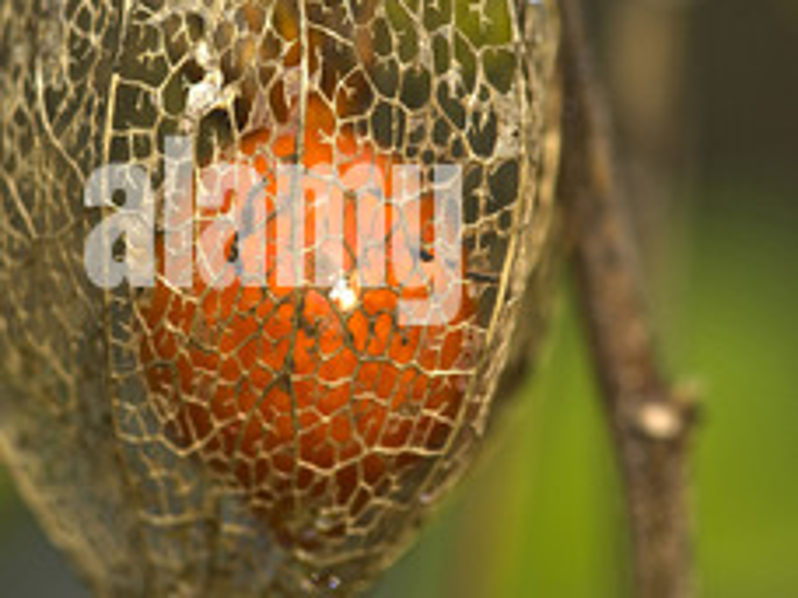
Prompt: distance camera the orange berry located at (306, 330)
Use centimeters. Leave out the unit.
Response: 12.3

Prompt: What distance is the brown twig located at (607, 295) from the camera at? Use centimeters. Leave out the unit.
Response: 13.4

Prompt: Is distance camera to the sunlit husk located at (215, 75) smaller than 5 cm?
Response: No.

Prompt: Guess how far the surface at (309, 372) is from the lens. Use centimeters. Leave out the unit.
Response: 12.4

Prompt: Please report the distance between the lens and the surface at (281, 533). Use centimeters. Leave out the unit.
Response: 12.8

